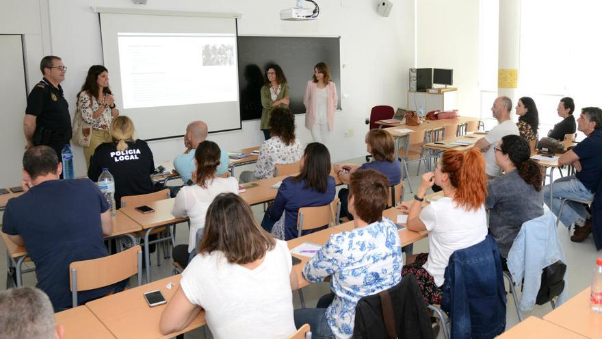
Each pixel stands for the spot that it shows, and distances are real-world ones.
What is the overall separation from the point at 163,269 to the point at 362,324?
3.11m

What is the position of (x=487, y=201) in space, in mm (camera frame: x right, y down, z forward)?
(1327, 229, 3963)

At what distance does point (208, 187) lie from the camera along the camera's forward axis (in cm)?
392

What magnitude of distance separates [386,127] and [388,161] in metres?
3.98

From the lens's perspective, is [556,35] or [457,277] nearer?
[457,277]

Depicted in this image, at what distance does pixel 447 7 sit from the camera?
36.7 feet

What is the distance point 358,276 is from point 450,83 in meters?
8.47

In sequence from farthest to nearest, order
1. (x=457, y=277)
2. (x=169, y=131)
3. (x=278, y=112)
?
(x=169, y=131)
(x=278, y=112)
(x=457, y=277)

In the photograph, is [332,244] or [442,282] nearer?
[332,244]

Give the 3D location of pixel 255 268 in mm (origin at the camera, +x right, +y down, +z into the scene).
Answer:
(-194, 423, 2375)

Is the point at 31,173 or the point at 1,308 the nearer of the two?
the point at 1,308

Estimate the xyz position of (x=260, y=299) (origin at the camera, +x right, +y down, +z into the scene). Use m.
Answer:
(-0.17, 0.55, 2.36)

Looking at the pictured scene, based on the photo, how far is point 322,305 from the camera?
3.17m

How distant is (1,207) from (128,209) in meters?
1.04

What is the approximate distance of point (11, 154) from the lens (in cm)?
677

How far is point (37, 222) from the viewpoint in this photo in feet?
10.1

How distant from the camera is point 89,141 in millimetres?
6785

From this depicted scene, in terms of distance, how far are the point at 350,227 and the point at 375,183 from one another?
3.58ft

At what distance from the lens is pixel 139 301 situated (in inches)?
107

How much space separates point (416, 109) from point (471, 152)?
768cm

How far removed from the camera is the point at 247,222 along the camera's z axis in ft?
7.93

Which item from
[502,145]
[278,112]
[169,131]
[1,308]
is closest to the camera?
[1,308]

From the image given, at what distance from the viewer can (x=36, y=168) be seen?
10.4 feet
